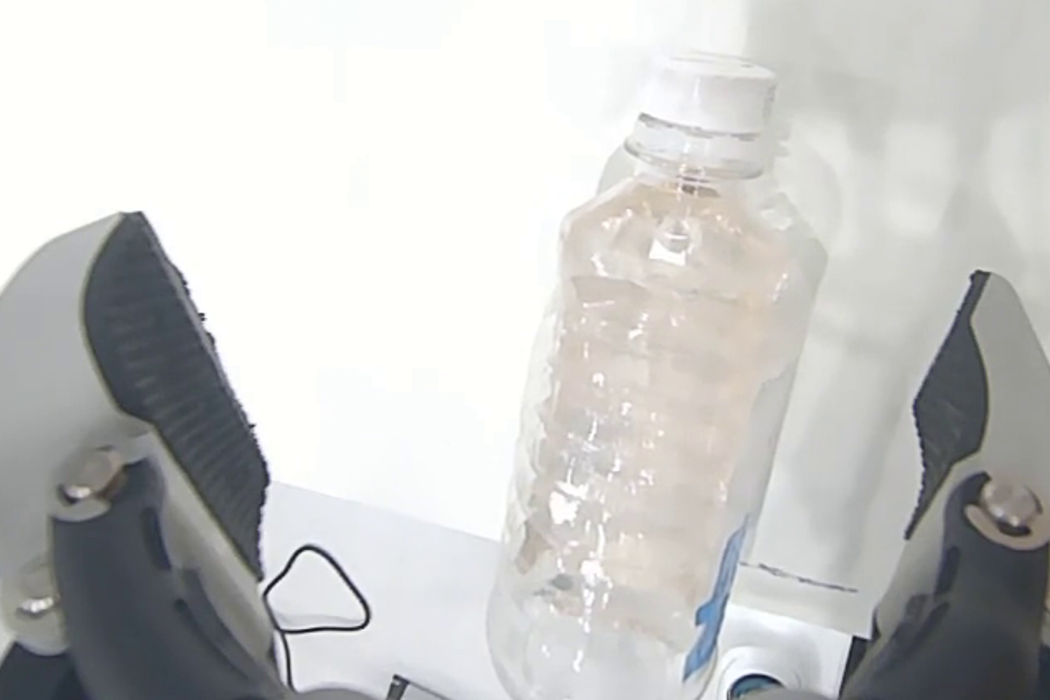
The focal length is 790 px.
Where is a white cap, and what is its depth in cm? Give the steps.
Pixel: (703, 91)
Edge pixels: (652, 81), (770, 105)
Size in pixels = √((770 - 652)² + (105 - 81)²) = 120 px
Real size ≈ 2.5 cm
Distance from the camera = focal length × real size / size in pixels = 790 × 2.5 / 120 = 16.5 cm
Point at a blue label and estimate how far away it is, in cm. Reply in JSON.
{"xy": [709, 611], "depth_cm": 19.8}
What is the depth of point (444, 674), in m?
1.179
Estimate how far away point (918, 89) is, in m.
0.190
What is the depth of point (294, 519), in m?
1.148
